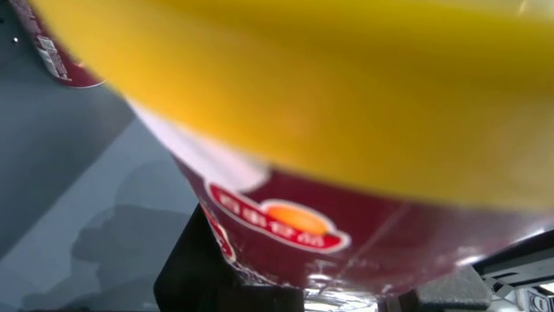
Q1. What is the true 3D distance from the spot at pixel [86, 73] to the spot at pixel [25, 112] (centimetres)? Number only.
A1. 6.8

Q2. What is the true 3D distance from the spot at pixel [107, 270] to the spot at pixel [84, 145] (centimetres)? Number only.
A2. 12.9

Q3. What is the true 3D distance from the spot at pixel [140, 243] to the spot at pixel [82, 255] (centimetres)? Number only.
A3. 4.2

Q4. How far is the spot at pixel [140, 243] from me, looking through this camera (centimetres)? Number only.
A4. 25.0

Q5. Depth reading at the spot at pixel [84, 145] (centimetres)? Number only.
A5. 29.3

Q6. How far away from the viewer does the spot at pixel [25, 112] sit (centimetres)? Number only.
A6. 30.0

